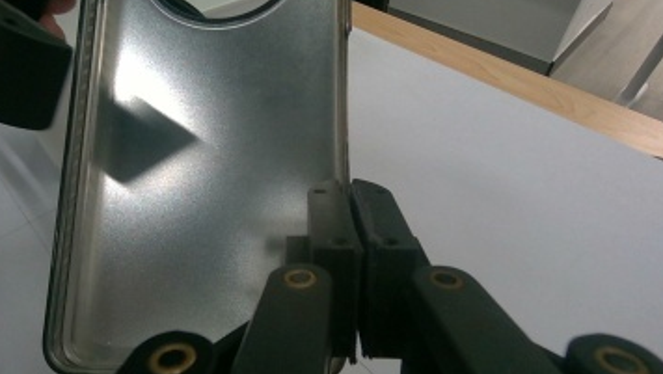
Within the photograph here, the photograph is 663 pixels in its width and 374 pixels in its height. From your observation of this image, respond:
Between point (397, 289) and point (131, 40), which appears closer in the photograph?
point (397, 289)

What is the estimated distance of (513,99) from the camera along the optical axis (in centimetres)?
39.9

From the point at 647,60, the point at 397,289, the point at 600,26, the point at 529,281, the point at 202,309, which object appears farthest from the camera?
the point at 600,26

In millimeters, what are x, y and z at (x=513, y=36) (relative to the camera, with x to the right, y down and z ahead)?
(640, -534, 1478)

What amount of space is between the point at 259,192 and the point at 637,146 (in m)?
0.41

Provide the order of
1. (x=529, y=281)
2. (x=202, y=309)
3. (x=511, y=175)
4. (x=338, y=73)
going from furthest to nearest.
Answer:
(x=511, y=175)
(x=529, y=281)
(x=338, y=73)
(x=202, y=309)

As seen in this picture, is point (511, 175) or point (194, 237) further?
point (511, 175)

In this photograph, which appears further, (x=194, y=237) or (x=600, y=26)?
(x=600, y=26)

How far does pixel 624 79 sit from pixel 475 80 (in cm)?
141.7

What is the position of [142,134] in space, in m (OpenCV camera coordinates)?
(-0.051, -0.014, 0.106)

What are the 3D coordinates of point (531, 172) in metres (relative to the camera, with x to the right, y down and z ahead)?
(0.158, -0.012, 0.330)

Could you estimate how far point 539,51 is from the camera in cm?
145.6

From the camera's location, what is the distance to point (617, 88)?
56.81 inches

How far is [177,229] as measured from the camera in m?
0.10

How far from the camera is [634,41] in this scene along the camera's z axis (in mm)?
1693

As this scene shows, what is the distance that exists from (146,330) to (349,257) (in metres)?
0.06

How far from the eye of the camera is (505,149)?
348 millimetres

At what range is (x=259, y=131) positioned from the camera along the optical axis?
110mm

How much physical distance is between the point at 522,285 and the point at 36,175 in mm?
356

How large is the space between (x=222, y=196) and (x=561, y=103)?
43.3 cm

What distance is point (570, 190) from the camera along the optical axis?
316 mm

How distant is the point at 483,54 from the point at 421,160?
24.5cm

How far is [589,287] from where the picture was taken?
0.848 feet
